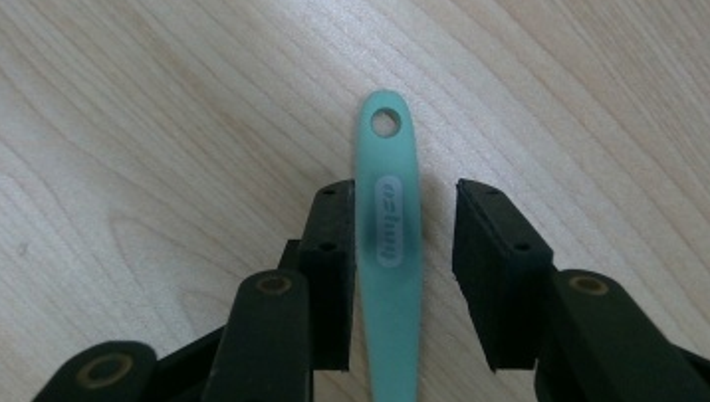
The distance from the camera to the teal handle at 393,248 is 100 mm.
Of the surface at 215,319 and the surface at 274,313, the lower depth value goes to the surface at 274,313.
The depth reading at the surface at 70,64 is 117 mm.
